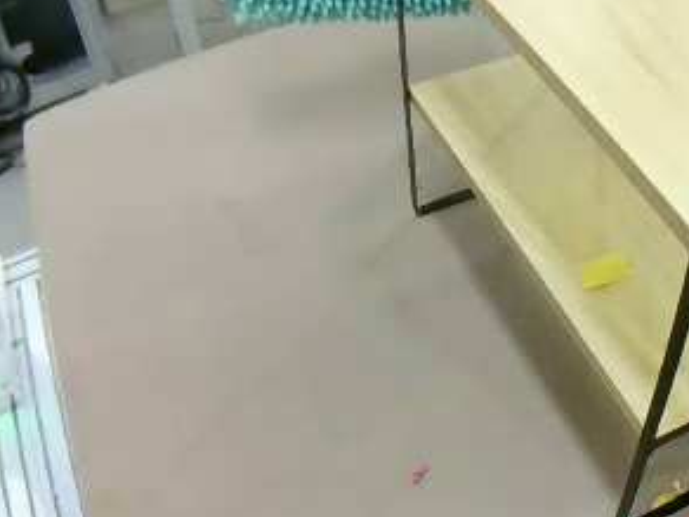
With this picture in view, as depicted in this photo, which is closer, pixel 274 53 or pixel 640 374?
pixel 640 374

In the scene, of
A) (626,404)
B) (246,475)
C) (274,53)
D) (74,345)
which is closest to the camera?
(626,404)

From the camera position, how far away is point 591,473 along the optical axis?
2.170 feet

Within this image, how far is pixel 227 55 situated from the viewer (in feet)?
3.636

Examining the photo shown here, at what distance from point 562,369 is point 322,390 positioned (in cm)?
21.5

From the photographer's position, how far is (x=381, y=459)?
700mm

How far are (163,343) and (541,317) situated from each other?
0.361 metres

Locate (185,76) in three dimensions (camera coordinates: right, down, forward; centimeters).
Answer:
(-21.2, -23.6, 109.0)

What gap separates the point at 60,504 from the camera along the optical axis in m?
0.873

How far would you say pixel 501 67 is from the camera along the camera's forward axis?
76.1cm

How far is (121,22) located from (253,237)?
2133 millimetres

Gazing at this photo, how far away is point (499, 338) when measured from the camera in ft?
2.495

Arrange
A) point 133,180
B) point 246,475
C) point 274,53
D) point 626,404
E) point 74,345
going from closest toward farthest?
point 626,404, point 246,475, point 74,345, point 133,180, point 274,53

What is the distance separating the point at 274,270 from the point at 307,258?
0.115 feet

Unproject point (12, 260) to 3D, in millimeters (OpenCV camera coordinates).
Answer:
(-459, -2, 1120)

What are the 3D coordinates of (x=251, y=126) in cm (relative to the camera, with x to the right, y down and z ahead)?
(-11.3, -15.6, 100.5)

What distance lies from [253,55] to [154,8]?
1.858m

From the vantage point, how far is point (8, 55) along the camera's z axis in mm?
2288

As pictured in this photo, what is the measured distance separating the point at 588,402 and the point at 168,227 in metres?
0.479

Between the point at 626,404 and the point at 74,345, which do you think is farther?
the point at 74,345

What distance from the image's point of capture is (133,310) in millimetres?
844

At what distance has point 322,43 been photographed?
109.6 cm

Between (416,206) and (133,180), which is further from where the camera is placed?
(133,180)
